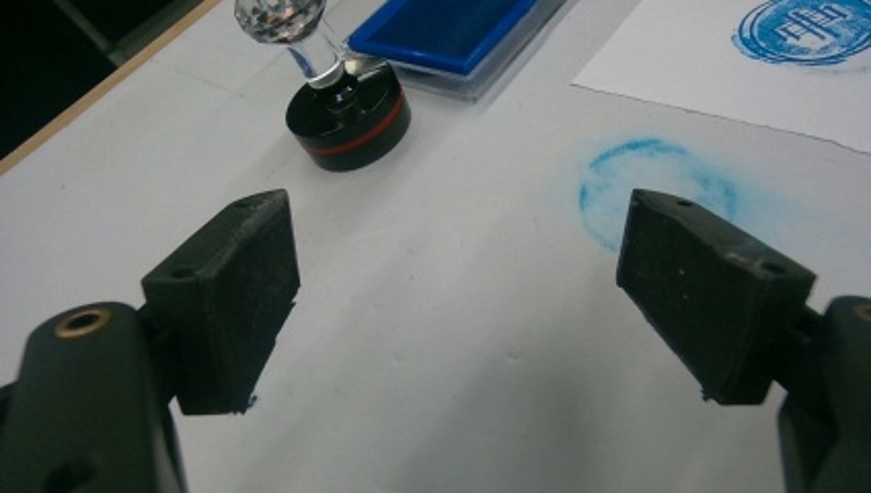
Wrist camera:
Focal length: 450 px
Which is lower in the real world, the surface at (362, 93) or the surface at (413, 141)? It's the surface at (413, 141).
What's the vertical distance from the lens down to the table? It's 12.4 centimetres up.
